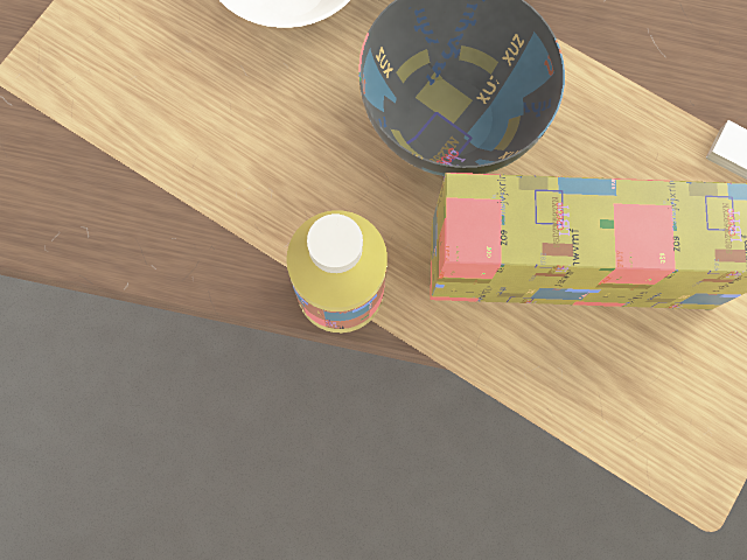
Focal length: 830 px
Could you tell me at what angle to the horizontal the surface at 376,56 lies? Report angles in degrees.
70

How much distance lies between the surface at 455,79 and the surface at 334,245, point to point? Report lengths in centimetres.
21.5

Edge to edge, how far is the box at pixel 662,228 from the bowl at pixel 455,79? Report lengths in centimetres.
1.4

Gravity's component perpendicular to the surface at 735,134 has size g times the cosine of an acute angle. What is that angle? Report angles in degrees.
0

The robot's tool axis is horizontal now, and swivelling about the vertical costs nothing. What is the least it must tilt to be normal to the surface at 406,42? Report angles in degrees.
30

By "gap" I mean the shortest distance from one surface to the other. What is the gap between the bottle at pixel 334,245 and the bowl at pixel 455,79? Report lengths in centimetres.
5.4

